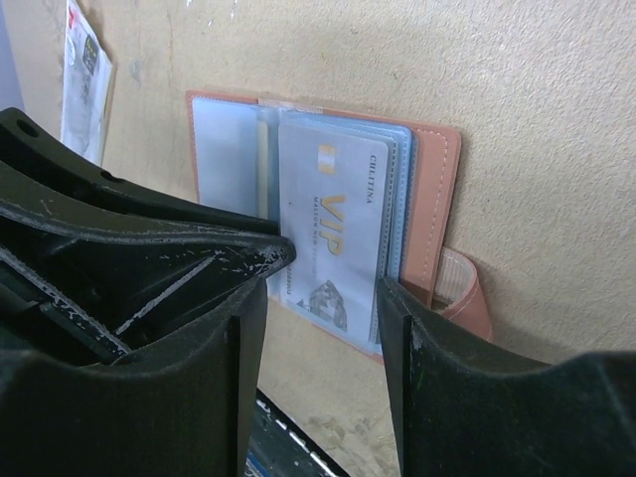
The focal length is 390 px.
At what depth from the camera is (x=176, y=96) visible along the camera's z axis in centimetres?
23.7

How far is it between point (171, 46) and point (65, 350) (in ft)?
0.576

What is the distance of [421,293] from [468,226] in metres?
0.032

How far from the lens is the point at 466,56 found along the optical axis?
117 mm

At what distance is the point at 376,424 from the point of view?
0.191 m

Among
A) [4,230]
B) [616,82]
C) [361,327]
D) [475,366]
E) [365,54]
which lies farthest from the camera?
[361,327]

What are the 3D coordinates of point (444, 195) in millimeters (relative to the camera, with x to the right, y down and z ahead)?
(41, -17, 134)

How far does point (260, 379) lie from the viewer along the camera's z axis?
0.848 ft

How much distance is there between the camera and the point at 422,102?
0.430ft

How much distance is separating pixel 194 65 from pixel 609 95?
19.7 cm

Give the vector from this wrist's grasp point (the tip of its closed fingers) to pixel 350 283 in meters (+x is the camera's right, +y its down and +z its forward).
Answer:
(0.012, 0.001, 0.016)

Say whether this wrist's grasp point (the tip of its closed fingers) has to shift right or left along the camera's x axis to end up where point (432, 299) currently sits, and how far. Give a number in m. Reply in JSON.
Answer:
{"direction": "right", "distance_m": 0.042}

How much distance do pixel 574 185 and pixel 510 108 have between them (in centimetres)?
2.8

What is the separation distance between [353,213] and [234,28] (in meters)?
0.111

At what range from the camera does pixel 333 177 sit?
15.2 centimetres

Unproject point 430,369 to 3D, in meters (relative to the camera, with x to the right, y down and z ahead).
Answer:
(0.021, 0.025, 0.077)

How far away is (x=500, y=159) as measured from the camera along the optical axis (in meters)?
0.119

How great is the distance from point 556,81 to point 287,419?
0.751 feet

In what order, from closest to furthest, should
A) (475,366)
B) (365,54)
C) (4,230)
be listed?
(475,366)
(4,230)
(365,54)

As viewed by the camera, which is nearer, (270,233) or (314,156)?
(314,156)

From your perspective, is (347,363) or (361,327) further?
(347,363)

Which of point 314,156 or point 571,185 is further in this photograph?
point 314,156

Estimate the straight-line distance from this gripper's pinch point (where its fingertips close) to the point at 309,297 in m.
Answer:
0.039

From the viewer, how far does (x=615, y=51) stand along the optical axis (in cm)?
9.4

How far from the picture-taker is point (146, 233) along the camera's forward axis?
0.142 meters

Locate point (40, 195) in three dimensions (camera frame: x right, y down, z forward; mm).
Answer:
(-93, -16, 125)

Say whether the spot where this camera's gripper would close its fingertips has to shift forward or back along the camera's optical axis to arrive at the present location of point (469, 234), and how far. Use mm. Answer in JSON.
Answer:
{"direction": "back", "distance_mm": 18}
